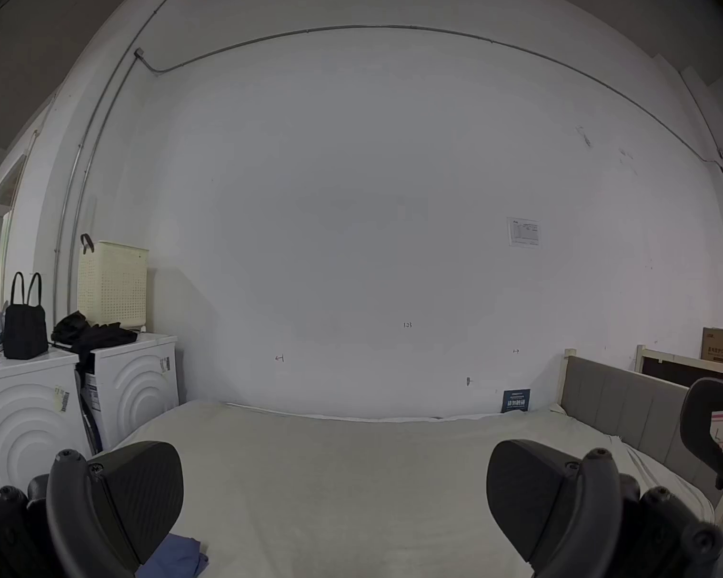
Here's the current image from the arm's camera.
pixel (x=387, y=262) camera distance (m)	1.34
viewer distance to pixel (x=127, y=247) (m)	1.08
direct distance pixel (x=396, y=402)–pixel (x=131, y=421) (m)	1.30
pixel (x=432, y=440) camera distance (m)	0.96
camera proximity pixel (x=140, y=419) vs pixel (x=265, y=394)	pixel (x=140, y=419)
pixel (x=396, y=402) camera depth (m)	1.28
Distance (pixel (x=432, y=440), pixel (x=127, y=247)) (m)	1.77
pixel (x=131, y=421) camera depth (m)	0.81
